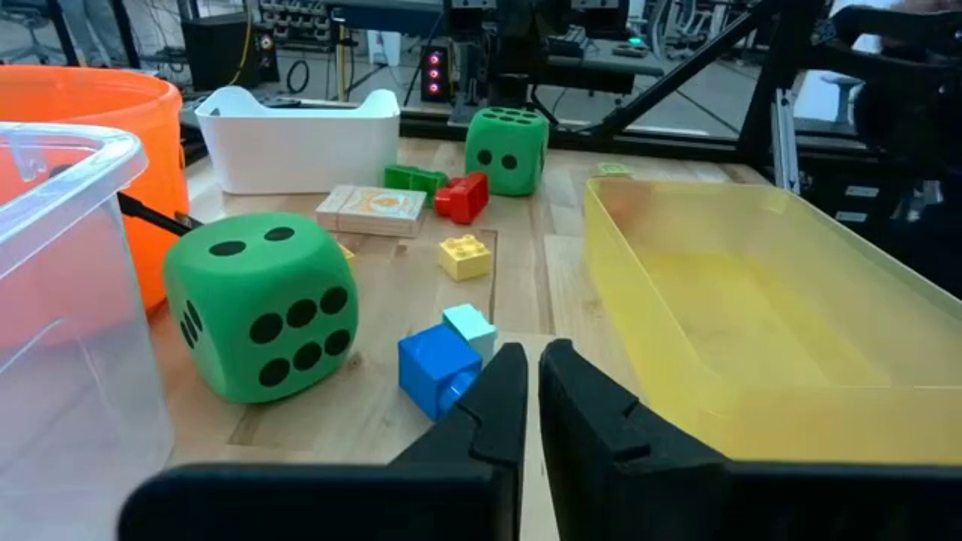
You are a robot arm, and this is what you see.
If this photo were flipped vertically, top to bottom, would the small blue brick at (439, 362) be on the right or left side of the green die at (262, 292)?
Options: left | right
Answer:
right
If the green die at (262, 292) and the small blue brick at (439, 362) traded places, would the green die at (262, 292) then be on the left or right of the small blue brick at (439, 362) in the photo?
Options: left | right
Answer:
right
